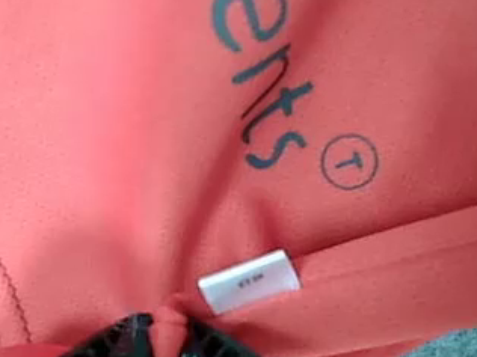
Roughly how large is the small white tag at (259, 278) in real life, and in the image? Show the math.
True span ≈ 2.0 cm
Edges: (204, 298), (293, 267)
Span in the image = √((293 − 204)² + (298 − 267)²) = 94 px
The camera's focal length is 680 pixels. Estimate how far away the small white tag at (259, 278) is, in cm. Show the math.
Distance from the camera = focal length × true span / span in the image = 680 × 2.0 / 94 = 14.5 cm
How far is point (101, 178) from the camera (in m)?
0.142
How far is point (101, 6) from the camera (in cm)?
12.4
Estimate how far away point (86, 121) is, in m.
0.137
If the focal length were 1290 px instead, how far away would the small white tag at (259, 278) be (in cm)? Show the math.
Distance from the camera = focal length × true span / span in the image = 1290 × 2.0 / 94 = 27.4 cm
